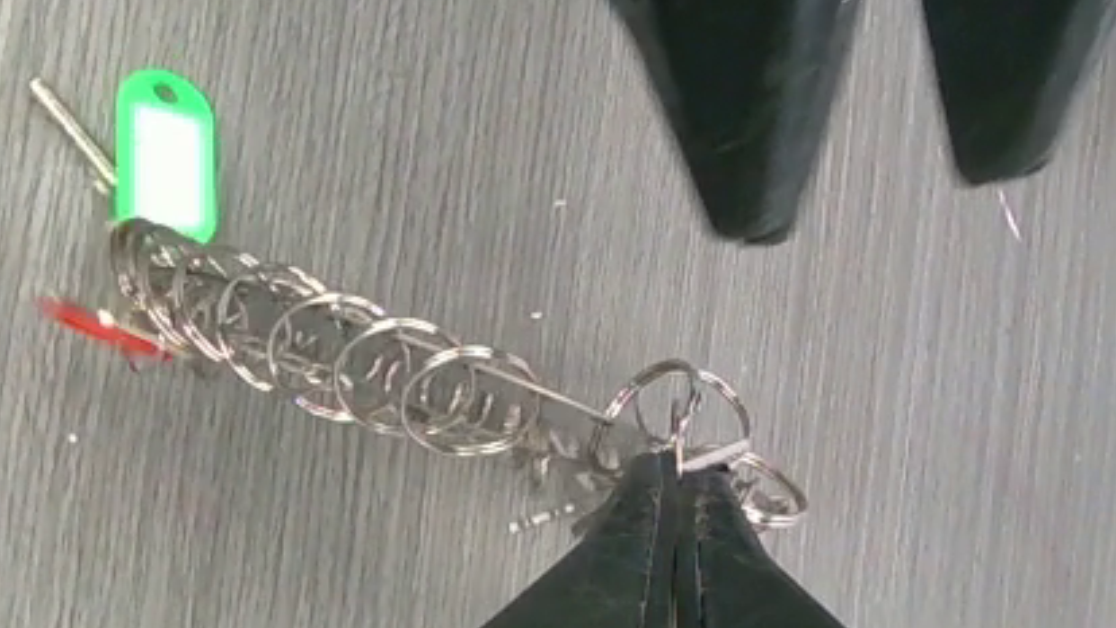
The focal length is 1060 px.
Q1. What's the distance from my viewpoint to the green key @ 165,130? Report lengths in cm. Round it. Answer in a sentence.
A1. Along the camera's viewing axis, the green key @ 165,130 is 25 centimetres out.

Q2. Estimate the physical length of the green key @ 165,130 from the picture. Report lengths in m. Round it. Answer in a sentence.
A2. Based on the photo, the length of the green key @ 165,130 is estimated at 0.04 metres.

